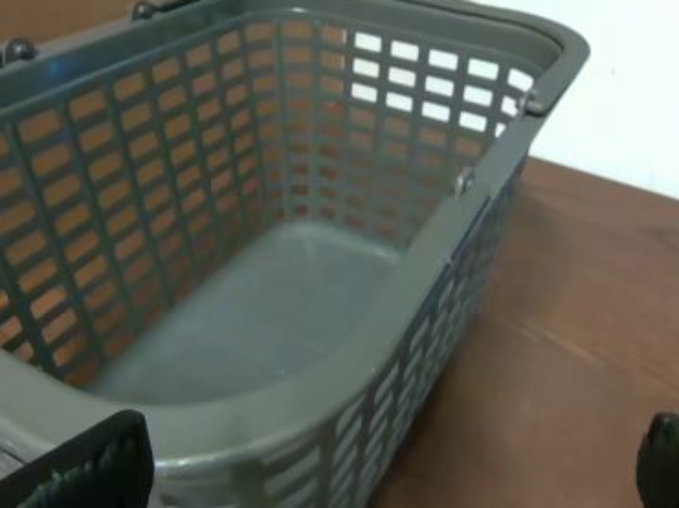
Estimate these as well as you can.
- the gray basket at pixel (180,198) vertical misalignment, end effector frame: down 4.9 inches
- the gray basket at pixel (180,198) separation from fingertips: 17.7 inches
